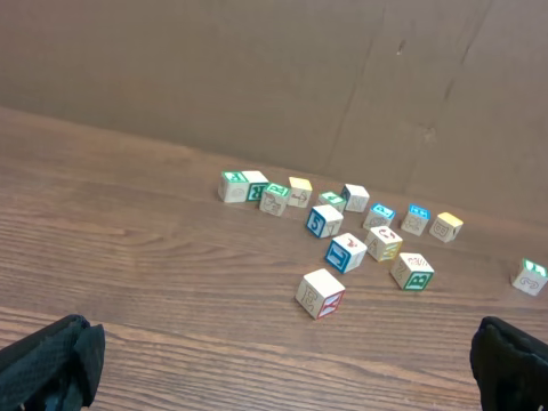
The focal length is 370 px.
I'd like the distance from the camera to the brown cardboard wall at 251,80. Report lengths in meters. ~0.579 m.
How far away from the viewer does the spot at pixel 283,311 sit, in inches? ~13.7 in.
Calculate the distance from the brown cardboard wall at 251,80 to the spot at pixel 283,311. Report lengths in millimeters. ~377 mm.
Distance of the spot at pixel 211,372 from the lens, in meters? ~0.274 m.
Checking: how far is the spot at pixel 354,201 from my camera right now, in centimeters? ~54.5 cm.
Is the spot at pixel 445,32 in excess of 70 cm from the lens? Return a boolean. False
